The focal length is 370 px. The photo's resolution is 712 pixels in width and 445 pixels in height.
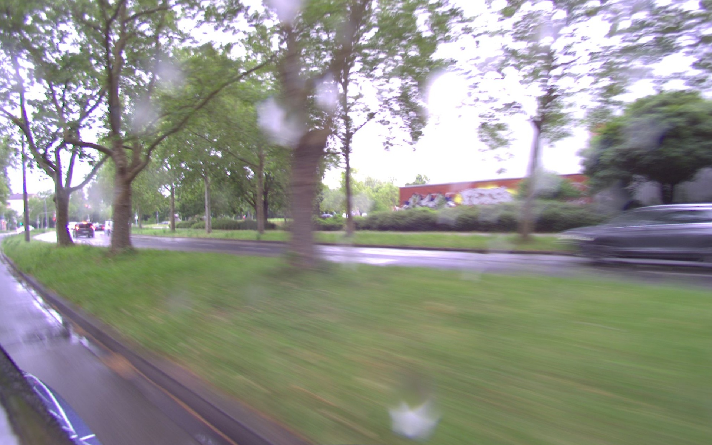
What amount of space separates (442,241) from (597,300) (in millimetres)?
16117

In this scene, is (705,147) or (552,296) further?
(705,147)

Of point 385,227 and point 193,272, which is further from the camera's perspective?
point 385,227

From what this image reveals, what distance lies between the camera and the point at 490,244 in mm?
18700

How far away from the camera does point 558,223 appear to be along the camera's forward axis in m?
21.4

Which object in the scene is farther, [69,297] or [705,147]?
[705,147]

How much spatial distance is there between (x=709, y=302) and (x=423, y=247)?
15811mm

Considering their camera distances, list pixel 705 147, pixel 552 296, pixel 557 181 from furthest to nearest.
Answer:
1. pixel 557 181
2. pixel 705 147
3. pixel 552 296

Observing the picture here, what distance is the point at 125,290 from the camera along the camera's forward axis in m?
9.01

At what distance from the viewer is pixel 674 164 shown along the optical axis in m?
17.6

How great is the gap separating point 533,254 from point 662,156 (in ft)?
31.1

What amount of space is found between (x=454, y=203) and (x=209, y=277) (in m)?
26.2

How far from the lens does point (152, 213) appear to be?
60.5 metres

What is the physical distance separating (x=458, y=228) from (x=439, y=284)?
1962 cm

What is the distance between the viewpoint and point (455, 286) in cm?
708

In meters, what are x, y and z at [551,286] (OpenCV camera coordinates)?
(3.35, 1.06, 6.16)

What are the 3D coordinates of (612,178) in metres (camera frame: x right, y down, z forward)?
(14.06, -2.24, 19.87)

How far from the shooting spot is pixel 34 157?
20.2 m

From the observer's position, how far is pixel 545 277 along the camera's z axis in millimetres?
7155

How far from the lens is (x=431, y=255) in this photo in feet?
56.0

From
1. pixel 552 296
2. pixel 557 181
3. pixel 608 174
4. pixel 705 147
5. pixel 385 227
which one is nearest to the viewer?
pixel 552 296

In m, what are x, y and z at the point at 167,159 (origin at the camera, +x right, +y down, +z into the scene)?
(-15.89, -5.20, 32.05)

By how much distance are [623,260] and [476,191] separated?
22.2 meters
